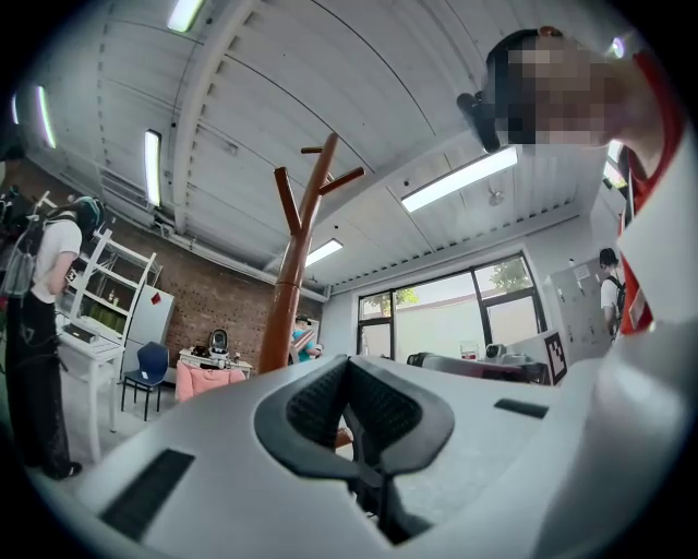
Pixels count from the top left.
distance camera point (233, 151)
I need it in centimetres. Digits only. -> 130.7
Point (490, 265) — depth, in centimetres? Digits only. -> 237.5
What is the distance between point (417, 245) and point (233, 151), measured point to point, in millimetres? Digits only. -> 2927
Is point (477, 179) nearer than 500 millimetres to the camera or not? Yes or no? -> no
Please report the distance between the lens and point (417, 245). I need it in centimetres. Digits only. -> 270.5
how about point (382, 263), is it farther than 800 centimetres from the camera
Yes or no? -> no
